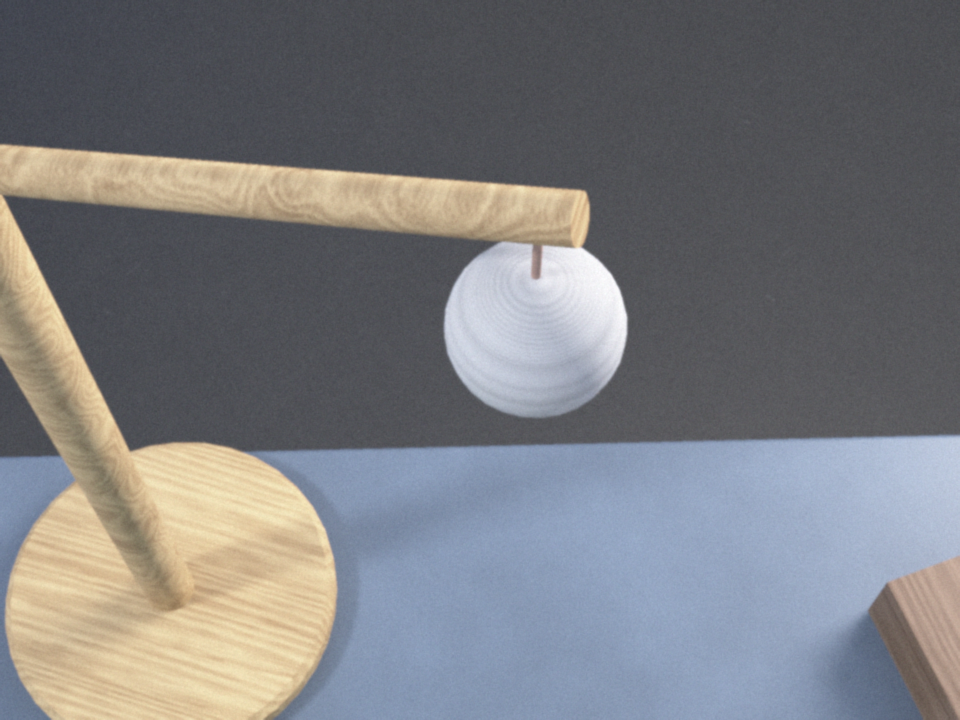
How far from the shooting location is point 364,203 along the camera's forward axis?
29.4cm

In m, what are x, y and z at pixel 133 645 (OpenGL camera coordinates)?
(-0.136, -0.112, -0.581)

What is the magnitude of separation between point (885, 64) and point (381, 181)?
62.34 inches

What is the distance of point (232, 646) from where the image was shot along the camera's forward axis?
581 millimetres

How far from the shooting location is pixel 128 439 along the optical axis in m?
1.527

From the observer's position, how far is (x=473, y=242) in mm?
1642

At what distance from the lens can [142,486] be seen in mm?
502

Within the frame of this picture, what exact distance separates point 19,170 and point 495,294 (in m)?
0.110

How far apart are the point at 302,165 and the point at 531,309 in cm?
142.1

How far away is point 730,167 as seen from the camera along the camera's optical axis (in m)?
1.691

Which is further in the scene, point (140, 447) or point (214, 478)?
point (140, 447)

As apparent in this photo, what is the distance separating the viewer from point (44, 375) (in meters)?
0.412

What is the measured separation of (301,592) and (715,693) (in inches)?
6.68

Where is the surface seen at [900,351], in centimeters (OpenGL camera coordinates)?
(44.9, 0.9, -157.6)

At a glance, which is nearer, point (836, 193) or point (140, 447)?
point (140, 447)

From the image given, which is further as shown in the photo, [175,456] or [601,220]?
[601,220]

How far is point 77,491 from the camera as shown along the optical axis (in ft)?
2.009

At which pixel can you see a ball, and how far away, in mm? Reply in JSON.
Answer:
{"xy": [535, 329], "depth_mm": 304}
